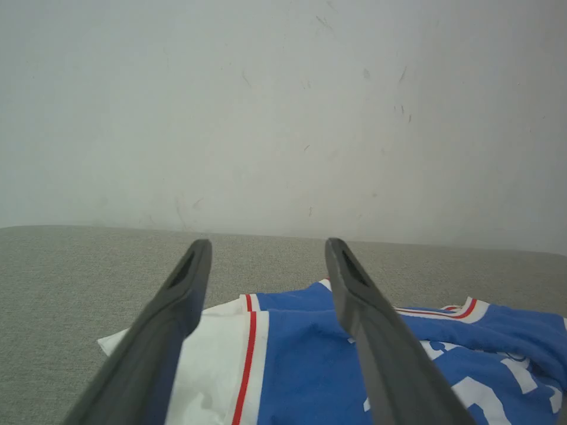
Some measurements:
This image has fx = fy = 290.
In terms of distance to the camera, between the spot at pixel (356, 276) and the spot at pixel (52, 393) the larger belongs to the spot at pixel (52, 393).
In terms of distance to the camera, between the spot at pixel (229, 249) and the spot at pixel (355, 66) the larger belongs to the spot at pixel (355, 66).
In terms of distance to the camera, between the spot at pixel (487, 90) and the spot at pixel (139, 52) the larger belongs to the spot at pixel (487, 90).
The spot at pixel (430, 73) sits 49.5 cm from the camera.
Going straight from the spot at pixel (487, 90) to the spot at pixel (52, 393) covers 70.9 cm.
